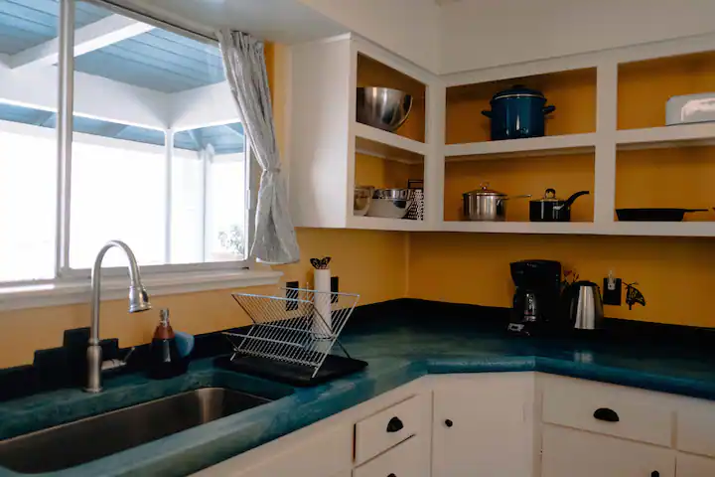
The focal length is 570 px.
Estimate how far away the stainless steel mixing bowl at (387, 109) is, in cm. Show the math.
Edge pixels: (356, 107), (412, 107)
Real span ≈ 22.9 cm
Apparent span = 412 − 356 = 56 px
Distance from the camera = focal length × real span / apparent span = 570 × 22.9 / 56 = 233.1 cm
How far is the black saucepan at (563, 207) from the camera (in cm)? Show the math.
Edge pixels: (529, 220), (589, 191)
Real span ≈ 29.0 cm
Apparent span = √((589 − 529)² + (220 − 191)²) = 67 px
Distance from the camera = focal length × real span / apparent span = 570 × 29.0 / 67 = 246.7 cm
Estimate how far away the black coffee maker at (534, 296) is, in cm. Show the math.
Edge pixels: (529, 259), (529, 334)
Real span ≈ 33.0 cm
Apparent span = 334 − 259 = 75 px
Distance from the camera = focal length × real span / apparent span = 570 × 33.0 / 75 = 250.8 cm
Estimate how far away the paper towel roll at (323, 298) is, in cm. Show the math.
Edge pixels: (321, 269), (321, 338)
Real span ≈ 27.2 cm
Apparent span = 338 − 269 = 69 px
Distance from the camera = focal length × real span / apparent span = 570 × 27.2 / 69 = 224.7 cm
